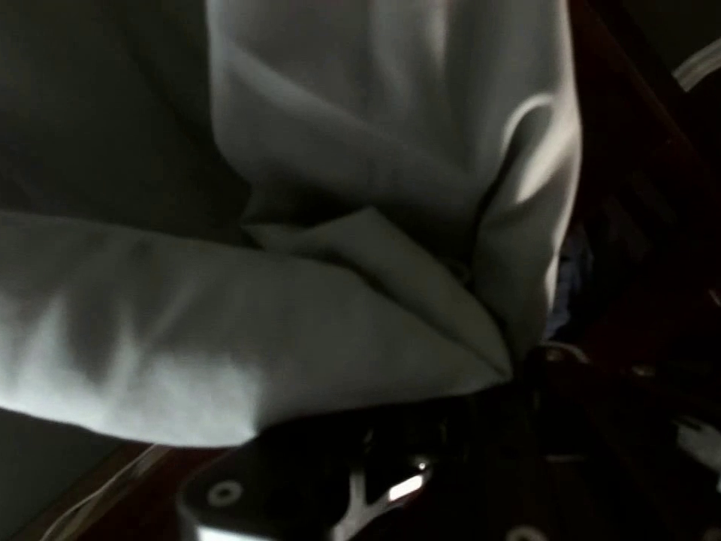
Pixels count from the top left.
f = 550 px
Q: Guess how far pixel (357, 400) is from the lens. Give it in mm.
A: About 105 mm.
Q: Of pixel (689, 420) and pixel (215, 505), which sits deeper in the scene?
A: Pixel (689, 420).
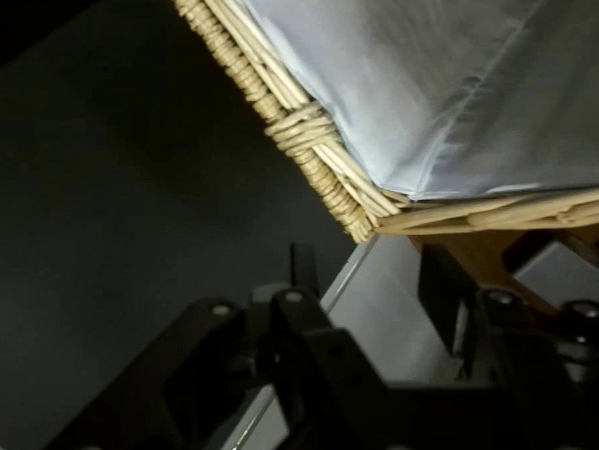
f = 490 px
Q: Guess how far the washing basket located at (304, 130) is from the lens. Give it in mm.
A: About 303 mm.
Q: Of pixel (204, 281) and the pale fabric liner located at (391, 81), which sits deeper in the scene?
A: Pixel (204, 281).
